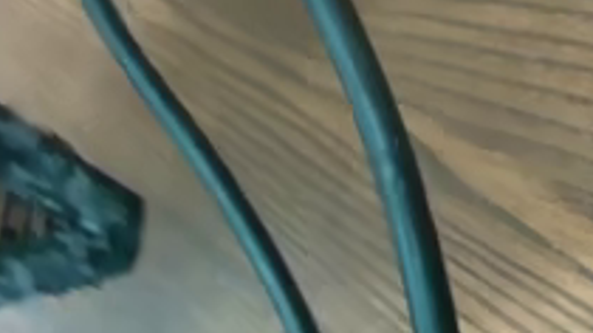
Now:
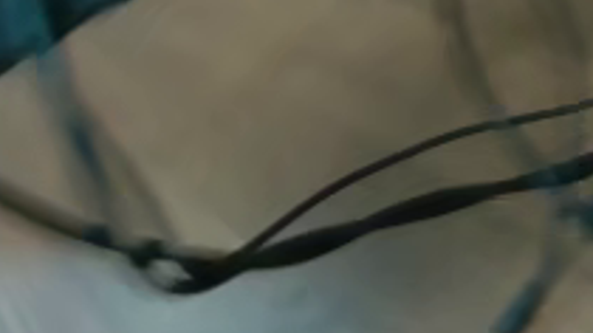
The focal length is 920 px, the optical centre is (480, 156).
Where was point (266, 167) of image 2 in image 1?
hidden
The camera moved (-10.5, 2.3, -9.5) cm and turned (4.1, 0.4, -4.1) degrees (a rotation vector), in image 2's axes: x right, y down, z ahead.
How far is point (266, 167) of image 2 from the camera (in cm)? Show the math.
In image 1: hidden, so can't triangulate
Estimated depth ≈ 54.5 cm
